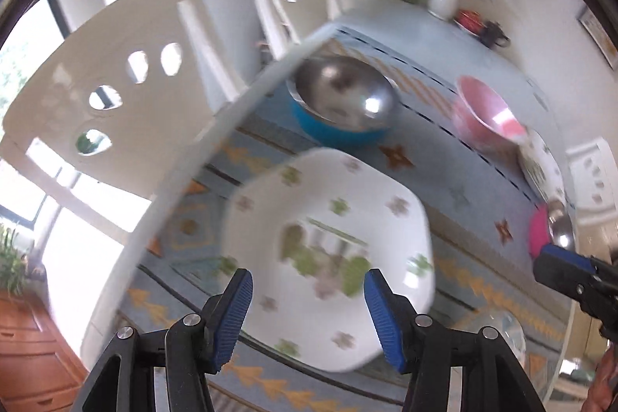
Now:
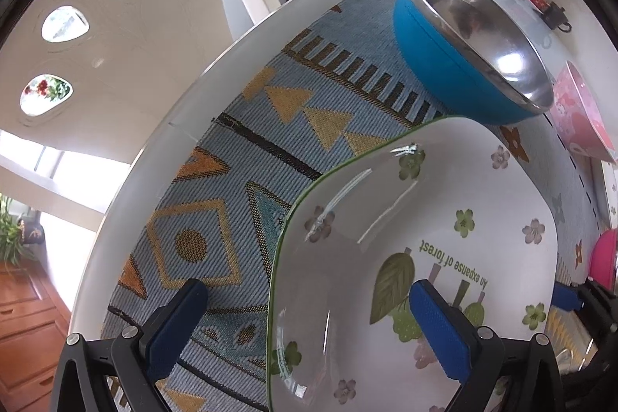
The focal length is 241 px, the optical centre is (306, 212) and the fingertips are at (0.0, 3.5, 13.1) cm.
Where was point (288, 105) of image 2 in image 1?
[236, 157]
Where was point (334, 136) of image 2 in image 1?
[260, 170]
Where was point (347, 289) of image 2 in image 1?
[265, 242]
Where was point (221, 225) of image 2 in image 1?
[206, 216]
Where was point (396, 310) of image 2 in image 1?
[296, 256]
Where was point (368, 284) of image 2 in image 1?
[274, 240]
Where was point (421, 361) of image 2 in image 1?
[319, 292]
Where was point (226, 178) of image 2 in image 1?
[208, 194]
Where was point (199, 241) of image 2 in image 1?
[194, 225]
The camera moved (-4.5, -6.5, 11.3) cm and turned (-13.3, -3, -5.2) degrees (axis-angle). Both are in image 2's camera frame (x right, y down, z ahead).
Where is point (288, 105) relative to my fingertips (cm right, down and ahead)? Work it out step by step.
Match in image 1: (236, 157)
Lens distortion: small
With the camera's turn undone = (236, 157) rotated by (13.3, 3, 5.2) degrees = (252, 89)
Parallax in x = 252 - 288 = -36 px
Pixels from centre = 252 - 306 = -54 px
Depth = (focal length * move right - pixels from centre * move ahead) / parallax = (241 * (-4.5) - (-54) * 11.3) / (-36) = (-1084.5 - (-610.2)) / (-36) = -474.3 / (-36) = 13.2 cm
Right of the camera ≈ -1.1 cm
Down from the camera ≈ -6.2 cm
Offset = (right, down, depth) - fingertips = (-1.1, -6.2, 13.2) - (0.0, 3.5, 13.1) = (-1.1, -9.7, 0.1) cm
Between the fingers? no
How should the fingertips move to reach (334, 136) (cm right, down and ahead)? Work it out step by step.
Match in image 1: (260, 170)
Lens distortion: small
With the camera's turn undone = (260, 170) rotated by (13.3, 3, 5.2) degrees = (277, 106)
Parallax in x = 277 - 334 = -57 px
Pixels from centre = 277 - 306 = -29 px
Depth = (focal length * move right - pixels from centre * move ahead) / parallax = (241 * (-4.5) - (-29) * 11.3) / (-57) = (-1084.5 - (-327.7)) / (-57) = -756.8 / (-57) = 13.3 cm
Right of the camera ≈ 1.6 cm
Down from the camera ≈ -4.3 cm
Offset = (right, down, depth) - fingertips = (1.6, -4.3, 13.3) - (0.0, 3.5, 13.1) = (1.6, -7.8, 0.2) cm
Between the fingers? no
